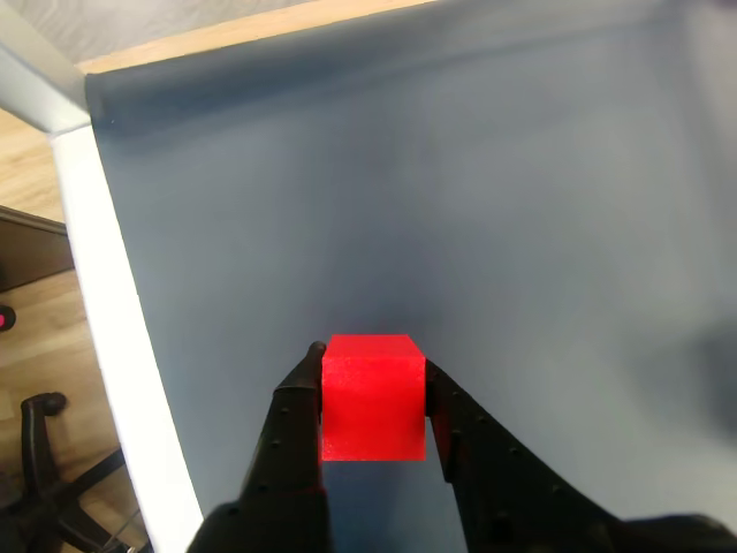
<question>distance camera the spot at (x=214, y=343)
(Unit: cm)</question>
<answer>around 19.6 cm</answer>
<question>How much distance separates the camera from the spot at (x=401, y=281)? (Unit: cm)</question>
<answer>around 20.1 cm</answer>
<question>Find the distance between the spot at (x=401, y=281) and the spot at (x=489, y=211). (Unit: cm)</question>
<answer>around 8.2 cm</answer>
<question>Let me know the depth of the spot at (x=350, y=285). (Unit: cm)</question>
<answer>around 20.0 cm</answer>
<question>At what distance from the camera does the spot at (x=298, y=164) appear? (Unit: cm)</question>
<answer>around 20.2 cm</answer>
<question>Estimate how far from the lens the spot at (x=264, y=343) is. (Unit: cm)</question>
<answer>around 19.7 cm</answer>
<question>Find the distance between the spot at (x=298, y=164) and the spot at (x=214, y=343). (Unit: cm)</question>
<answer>around 13.9 cm</answer>
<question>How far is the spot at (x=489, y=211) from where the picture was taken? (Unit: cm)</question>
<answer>around 20.4 cm</answer>
